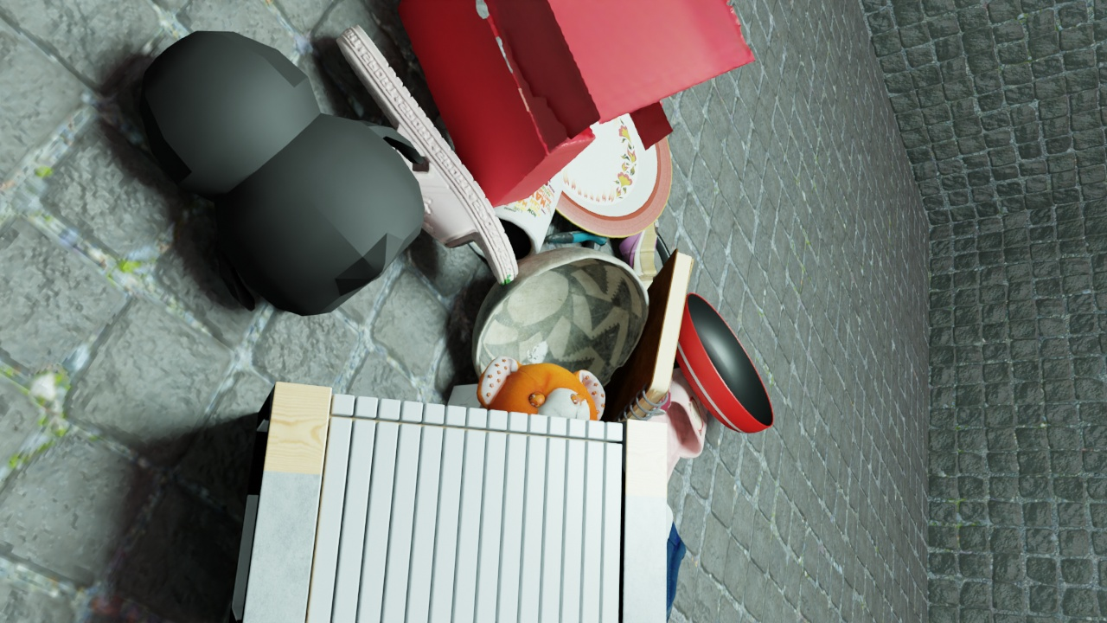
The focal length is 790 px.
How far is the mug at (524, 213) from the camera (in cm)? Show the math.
Opposite edges: (495, 214), (563, 177)
Physical span across the line of sight ≈ 7.6 cm
Span in the image = sqrt((563 - 495)^2 + (214 - 177)^2) = 77 px
Distance from the camera = focal length * physical span / span in the image = 790 * 7.6 / 77 = 78.0 cm
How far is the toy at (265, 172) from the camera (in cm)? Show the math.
Opposite edges: (186, 35), (368, 284)
Physical span across the line of sight ≈ 19.8 cm
Span in the image = sqrt((368 - 186)^2 + (284 - 35)^2) = 308 px
Distance from the camera = focal length * physical span / span in the image = 790 * 19.8 / 308 = 50.8 cm
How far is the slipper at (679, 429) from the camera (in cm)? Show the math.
Opposite edges: (673, 370), (701, 451)
Physical span across the line of sight ≈ 11.1 cm
Span in the image = sqrt((701 - 673)^2 + (451 - 370)^2) = 86 px
Distance from the camera = focal length * physical span / span in the image = 790 * 11.1 / 86 = 102.0 cm
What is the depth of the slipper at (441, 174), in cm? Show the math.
Opposite edges: (343, 32), (502, 284)
Physical span across the line of sight ≈ 24.2 cm
Span in the image = sqrt((502 - 343)^2 + (284 - 32)^2) = 298 px
Distance from the camera = focal length * physical span / span in the image = 790 * 24.2 / 298 = 64.2 cm
